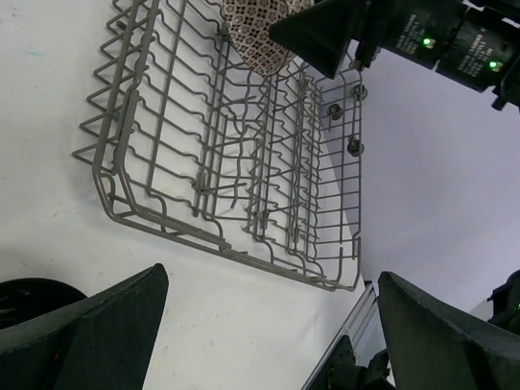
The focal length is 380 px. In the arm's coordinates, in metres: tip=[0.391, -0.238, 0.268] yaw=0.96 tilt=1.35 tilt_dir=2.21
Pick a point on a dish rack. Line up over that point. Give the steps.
Dish rack: pixel (218, 158)
Where the gripper would land: (31, 304)
Error right in the picture ≈ 0.197 m
Error up in the picture ≈ 0.214 m
Picture right, in the arm's axes = (cos(yaw), sin(yaw)) = (cos(0.96), sin(0.96)) = (0.574, 0.819)
Picture up, in the arm's axes = (-sin(yaw), cos(yaw)) = (-0.819, 0.574)
Move = error right * picture right + error up * picture up = 0.197 * (0.574, 0.819) + 0.214 * (-0.819, 0.574) = (-0.062, 0.284) m
Target = tip + move = (0.391, -0.238) + (-0.062, 0.284) = (0.329, 0.046) m
Distance to move = sqrt((-0.062)^2 + 0.284^2) = 0.291 m
Lined up before moving (within 0.02 m)? 0.291 >= 0.02, so no
